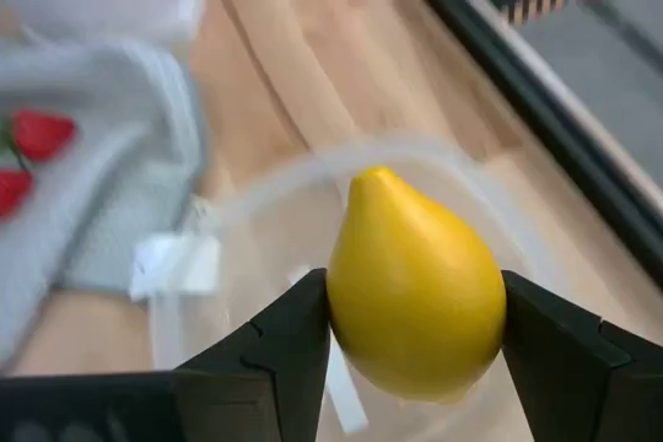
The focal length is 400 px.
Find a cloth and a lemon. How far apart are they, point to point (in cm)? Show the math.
Cloth: at (109, 195), depth ≈ 24.0 cm
Lemon: at (415, 283), depth ≈ 8.3 cm
Gap in the image plane ≈ 17.5 cm
Depth gap = 24.0 − 8.3 = 15.7 cm
Distance = √(gap in the image plane² + depth gap²) = √(17.5² + 15.7²) = 23.5 cm
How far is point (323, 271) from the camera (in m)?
0.105
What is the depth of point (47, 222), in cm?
22.0
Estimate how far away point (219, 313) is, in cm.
21.7
